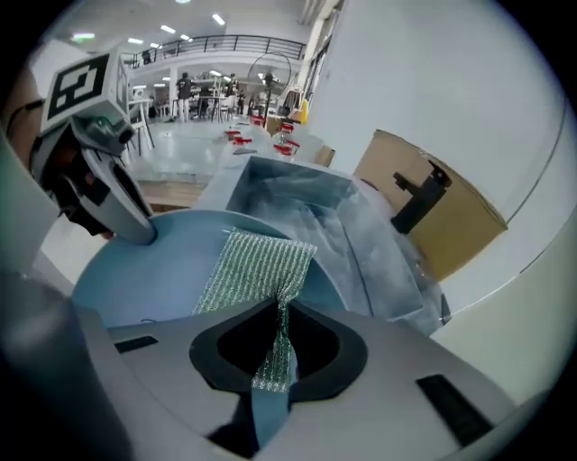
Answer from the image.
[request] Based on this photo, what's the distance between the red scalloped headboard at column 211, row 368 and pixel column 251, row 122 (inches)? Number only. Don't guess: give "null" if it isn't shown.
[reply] null
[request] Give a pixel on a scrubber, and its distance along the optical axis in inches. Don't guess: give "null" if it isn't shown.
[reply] column 258, row 264, 4.7 inches
